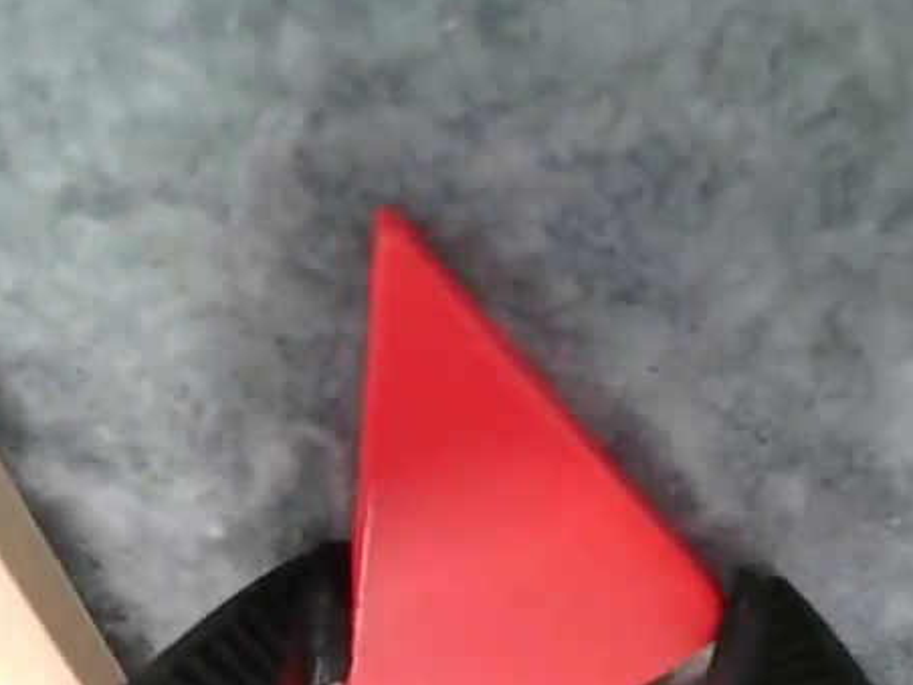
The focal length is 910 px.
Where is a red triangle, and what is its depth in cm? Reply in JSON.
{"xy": [528, 593], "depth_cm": 10.7}
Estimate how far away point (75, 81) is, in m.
0.083
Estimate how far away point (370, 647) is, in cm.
10.8
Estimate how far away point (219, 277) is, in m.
0.092
